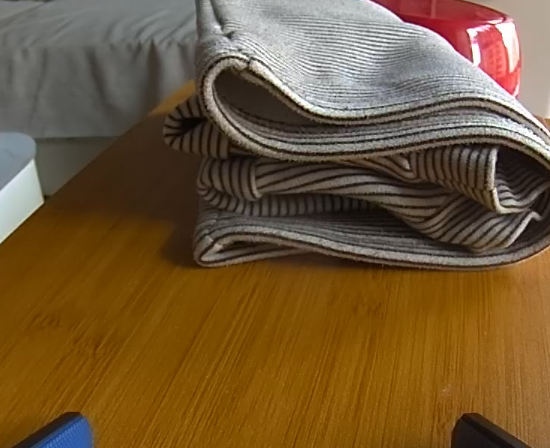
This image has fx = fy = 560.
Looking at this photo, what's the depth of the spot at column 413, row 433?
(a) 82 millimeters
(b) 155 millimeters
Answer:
(b)
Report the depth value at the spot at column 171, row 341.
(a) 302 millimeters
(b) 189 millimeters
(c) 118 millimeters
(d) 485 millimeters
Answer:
(b)
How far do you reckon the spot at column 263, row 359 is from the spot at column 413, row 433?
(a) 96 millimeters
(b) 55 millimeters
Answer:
(b)
